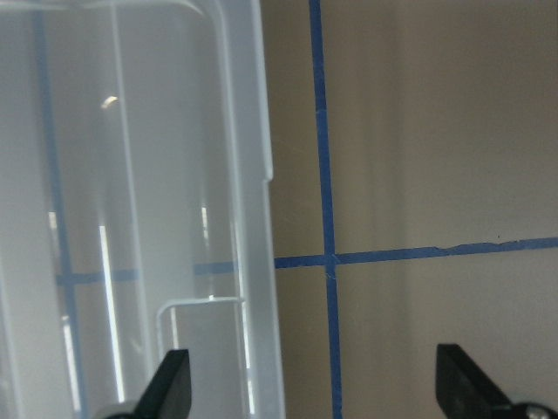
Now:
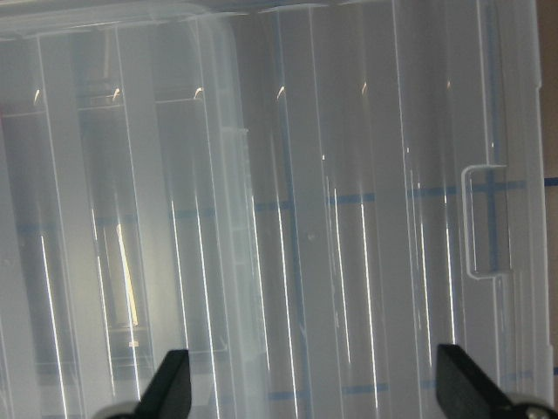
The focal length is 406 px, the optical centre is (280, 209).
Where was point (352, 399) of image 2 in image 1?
out of view
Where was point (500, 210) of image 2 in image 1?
[342, 289]
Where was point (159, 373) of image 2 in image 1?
on the gripper
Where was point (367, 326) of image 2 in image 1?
out of view
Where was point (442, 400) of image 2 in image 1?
on the gripper
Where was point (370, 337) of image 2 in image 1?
out of view
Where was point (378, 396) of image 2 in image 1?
out of view
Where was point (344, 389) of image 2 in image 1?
out of view
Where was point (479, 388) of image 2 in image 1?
on the gripper
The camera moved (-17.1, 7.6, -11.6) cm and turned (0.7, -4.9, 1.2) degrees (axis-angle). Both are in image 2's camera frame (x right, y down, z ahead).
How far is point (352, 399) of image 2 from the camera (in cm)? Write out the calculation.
Match in image 1: out of view, so can't triangulate
Depth ≈ 50.1 cm
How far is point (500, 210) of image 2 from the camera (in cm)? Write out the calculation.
Match in image 1: (342, 289)
Lens distortion: small
With the camera's turn undone = (342, 289) rotated by (-0.7, 4.9, -1.2) degrees = (380, 294)
Parallax in x = 380 - 500 = -120 px
Pixels from centre = 380 - 280 = 100 px
Depth = (focal length * move right - pixels from centre * move ahead) / parallax = (406 * (-17.1) - 100 * (-11.6)) / (-120) = (-6942.6 - (-1160)) / (-120) = -5782.6 / (-120) = 48.2 cm
